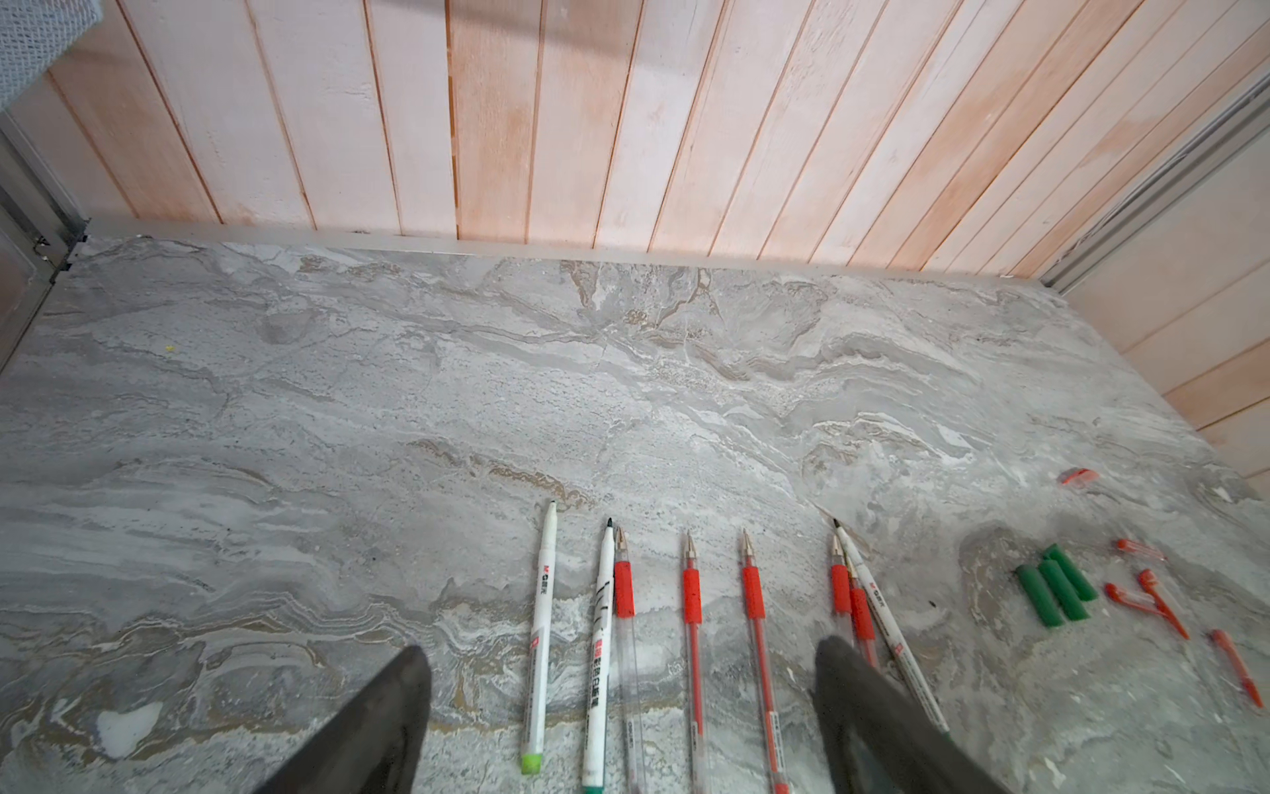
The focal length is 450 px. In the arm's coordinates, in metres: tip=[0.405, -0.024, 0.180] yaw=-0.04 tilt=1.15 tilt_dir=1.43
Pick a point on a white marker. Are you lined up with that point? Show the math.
White marker: at (540, 640)
Going straight down, the gripper lands at: (549, 728)
Gap right in the picture ≈ -0.009 m
Gap up in the picture ≈ 0.036 m
Picture right, in the arm's axes = (cos(yaw), sin(yaw)) = (cos(-0.04), sin(-0.04)) = (0.999, -0.040)
Picture up, in the arm's axes = (-sin(yaw), cos(yaw)) = (0.040, 0.999)
Move = gap right × picture right + gap up × picture up = -0.009 × (0.999, -0.040) + 0.036 × (0.040, 0.999) = (-0.008, 0.036) m
Goal = tip + move = (0.405, -0.024) + (-0.008, 0.036) = (0.397, 0.012) m
Length of the move = √((-0.008)² + 0.036²) = 0.037 m
Lined up (within 0.02 m)? 0.037 ≥ 0.02, so no
